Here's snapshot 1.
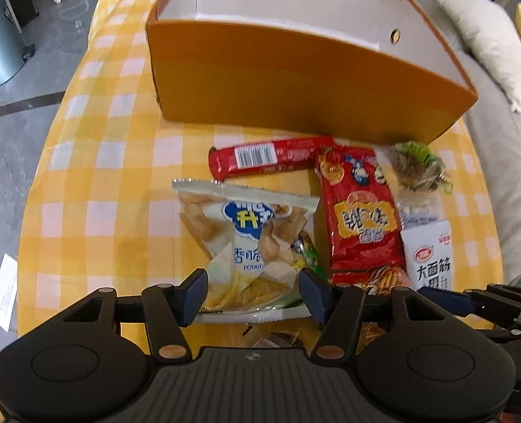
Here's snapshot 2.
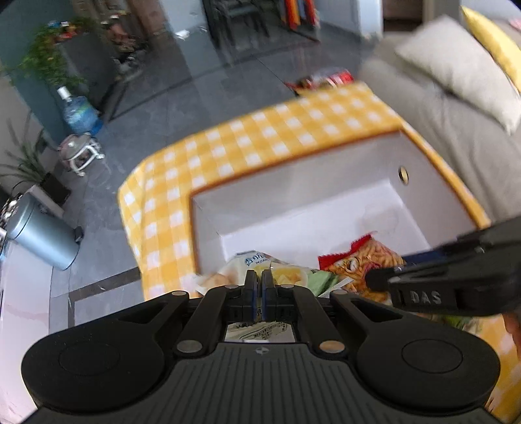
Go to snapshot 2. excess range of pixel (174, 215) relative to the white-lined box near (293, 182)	11 cm.
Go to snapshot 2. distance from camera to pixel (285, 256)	34 cm.
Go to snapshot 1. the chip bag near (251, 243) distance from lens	15 cm.
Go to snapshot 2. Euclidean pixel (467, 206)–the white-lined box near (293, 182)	22 cm.
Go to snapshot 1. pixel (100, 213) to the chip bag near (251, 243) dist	14 cm.
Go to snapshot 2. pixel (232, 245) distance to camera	36 cm.
